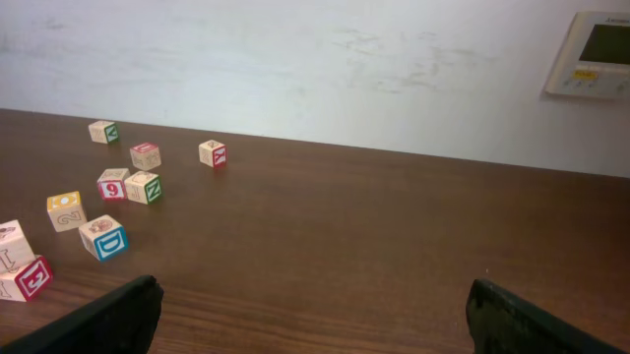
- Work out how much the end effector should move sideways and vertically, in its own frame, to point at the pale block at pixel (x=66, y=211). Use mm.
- To line the gripper up with the pale block at pixel (x=66, y=211) in its own frame, it should move 276 millimeters to the left and 112 millimeters down.
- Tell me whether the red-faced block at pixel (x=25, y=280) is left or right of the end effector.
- For the red-faced block at pixel (x=25, y=280), it's left.
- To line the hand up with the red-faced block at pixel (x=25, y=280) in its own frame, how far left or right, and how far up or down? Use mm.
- In the end effector's frame, pointing the fingers straight at the red-faced block at pixel (x=25, y=280) calls for a shift of 246 millimeters to the left and 123 millimeters down.
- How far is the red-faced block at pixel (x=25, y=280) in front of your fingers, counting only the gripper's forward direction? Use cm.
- The red-faced block at pixel (x=25, y=280) is 13.5 centimeters ahead.
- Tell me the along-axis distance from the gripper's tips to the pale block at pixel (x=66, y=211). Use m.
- Around 0.231 meters to go.
